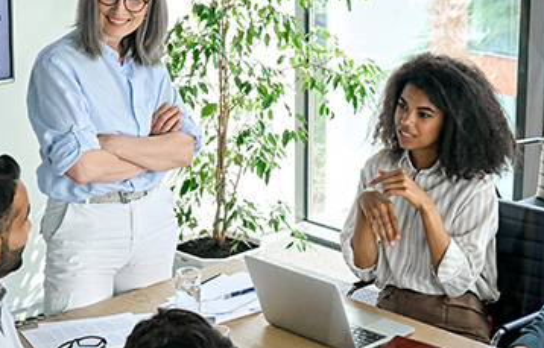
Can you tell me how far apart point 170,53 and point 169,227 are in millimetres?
1395

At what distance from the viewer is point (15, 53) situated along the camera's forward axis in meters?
4.91

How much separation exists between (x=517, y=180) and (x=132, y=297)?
8.55 ft

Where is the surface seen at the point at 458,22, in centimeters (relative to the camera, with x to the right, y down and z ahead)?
(86, -70, 552)

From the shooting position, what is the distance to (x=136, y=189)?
12.3ft

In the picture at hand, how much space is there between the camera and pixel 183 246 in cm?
543

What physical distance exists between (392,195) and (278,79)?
107 inches

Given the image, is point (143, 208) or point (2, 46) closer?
point (143, 208)

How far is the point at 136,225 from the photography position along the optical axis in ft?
12.3

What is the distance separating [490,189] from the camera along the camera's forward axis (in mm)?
3355

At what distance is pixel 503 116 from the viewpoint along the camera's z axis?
3418 millimetres

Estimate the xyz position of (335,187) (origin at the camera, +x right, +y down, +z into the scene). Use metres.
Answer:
(0.33, 0.07, 6.32)

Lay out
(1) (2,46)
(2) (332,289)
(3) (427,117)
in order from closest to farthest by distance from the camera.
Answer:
(2) (332,289), (3) (427,117), (1) (2,46)

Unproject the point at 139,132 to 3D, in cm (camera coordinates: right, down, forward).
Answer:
(-42, -13, 382)

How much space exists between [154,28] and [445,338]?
4.75ft

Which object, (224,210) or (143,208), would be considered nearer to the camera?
(143,208)

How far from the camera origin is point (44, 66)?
364cm

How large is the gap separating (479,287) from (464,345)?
1.46 feet

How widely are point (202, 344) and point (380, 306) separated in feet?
5.54

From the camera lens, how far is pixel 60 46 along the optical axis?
366 centimetres

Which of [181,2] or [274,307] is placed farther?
[181,2]

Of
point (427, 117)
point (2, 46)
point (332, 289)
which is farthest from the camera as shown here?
point (2, 46)

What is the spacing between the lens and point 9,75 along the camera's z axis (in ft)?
16.1
